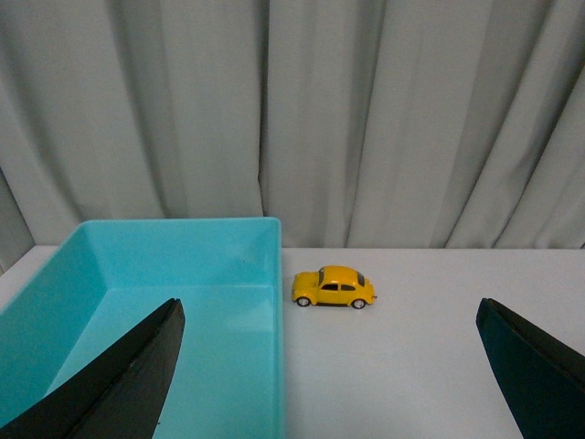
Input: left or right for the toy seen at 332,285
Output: Right for the toy seen at 332,285.
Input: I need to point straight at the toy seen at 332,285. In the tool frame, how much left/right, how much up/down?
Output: Aligning the claw with the toy seen at 332,285 in the gripper's own frame takes 4.0 cm right and 21.7 cm down.
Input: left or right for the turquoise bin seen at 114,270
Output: Left for the turquoise bin seen at 114,270.
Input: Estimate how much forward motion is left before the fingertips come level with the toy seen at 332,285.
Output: It's 27.0 cm.
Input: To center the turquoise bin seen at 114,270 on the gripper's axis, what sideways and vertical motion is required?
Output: The gripper should go 23.8 cm left and 21.7 cm down.
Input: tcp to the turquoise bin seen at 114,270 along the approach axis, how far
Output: 30.1 cm in the pointing direction.
